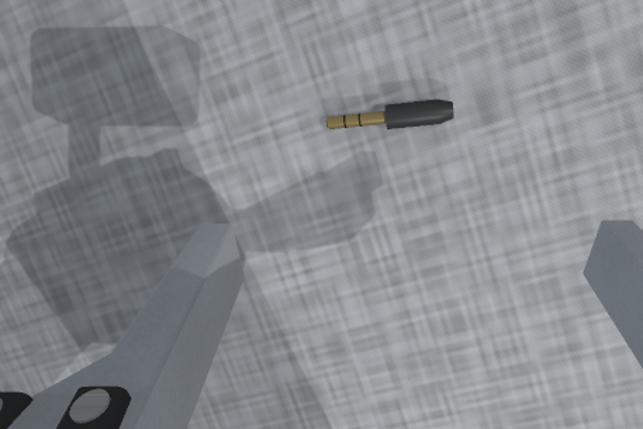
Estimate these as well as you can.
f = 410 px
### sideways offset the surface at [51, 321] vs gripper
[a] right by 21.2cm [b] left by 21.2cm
[b] left by 21.2cm

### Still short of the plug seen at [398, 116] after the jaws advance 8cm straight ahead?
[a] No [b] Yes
[b] Yes

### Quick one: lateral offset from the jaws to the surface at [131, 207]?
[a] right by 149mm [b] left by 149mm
[b] left by 149mm

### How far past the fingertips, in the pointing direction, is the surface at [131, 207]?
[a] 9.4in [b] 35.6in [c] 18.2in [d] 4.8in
[d] 4.8in

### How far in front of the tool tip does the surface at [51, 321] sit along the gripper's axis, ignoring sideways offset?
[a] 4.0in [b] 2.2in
[a] 4.0in

